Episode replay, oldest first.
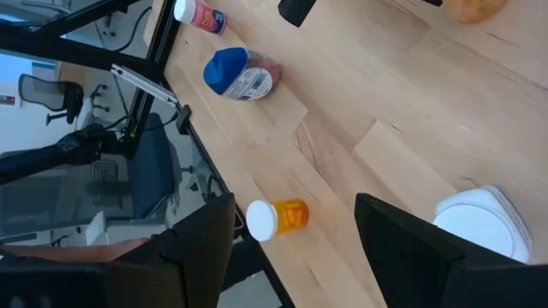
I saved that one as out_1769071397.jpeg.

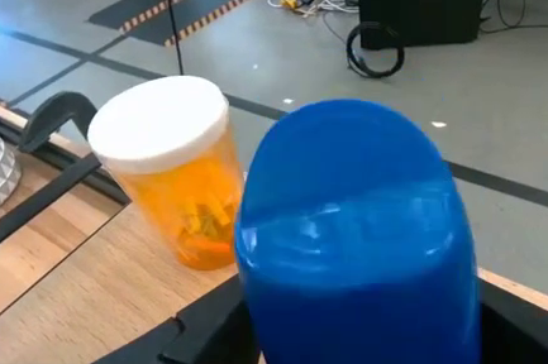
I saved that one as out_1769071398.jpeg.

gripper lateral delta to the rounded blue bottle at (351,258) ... 0.5 cm left.
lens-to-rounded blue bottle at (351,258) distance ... 6.6 cm.
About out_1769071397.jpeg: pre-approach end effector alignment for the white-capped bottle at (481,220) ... 11.3 cm right; 3.7 cm down.
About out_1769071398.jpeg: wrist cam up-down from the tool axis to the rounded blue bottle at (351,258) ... 2.5 cm up.
